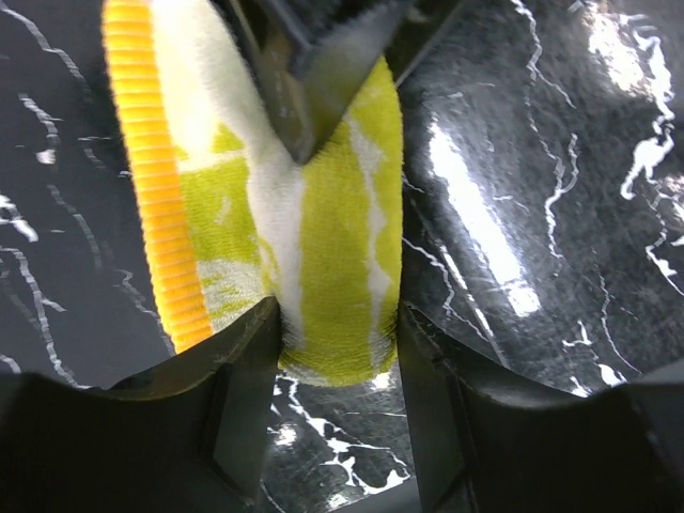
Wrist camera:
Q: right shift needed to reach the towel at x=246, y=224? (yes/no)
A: No
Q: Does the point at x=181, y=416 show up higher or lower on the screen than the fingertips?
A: Lower.
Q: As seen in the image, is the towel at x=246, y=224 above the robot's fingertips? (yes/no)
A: Yes.
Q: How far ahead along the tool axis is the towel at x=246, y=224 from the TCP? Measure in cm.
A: 1.8 centimetres.
